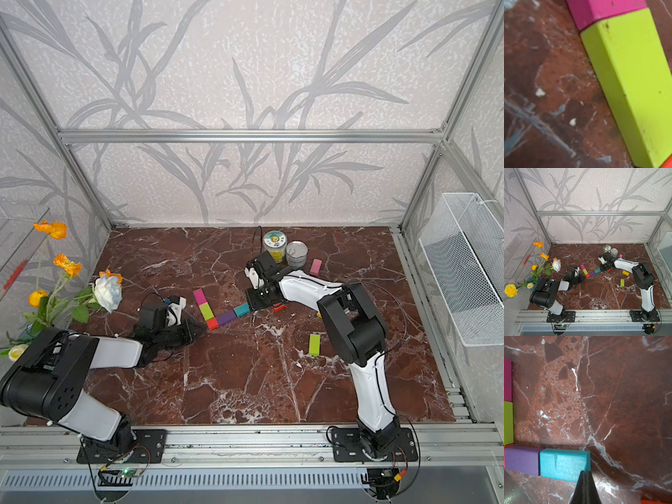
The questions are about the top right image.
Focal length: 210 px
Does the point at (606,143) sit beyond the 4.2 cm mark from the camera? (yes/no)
Yes
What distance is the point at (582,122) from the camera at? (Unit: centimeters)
9
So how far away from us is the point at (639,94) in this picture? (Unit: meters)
0.08
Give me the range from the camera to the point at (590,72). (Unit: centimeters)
9
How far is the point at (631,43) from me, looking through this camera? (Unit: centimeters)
8
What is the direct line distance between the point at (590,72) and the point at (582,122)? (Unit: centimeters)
2
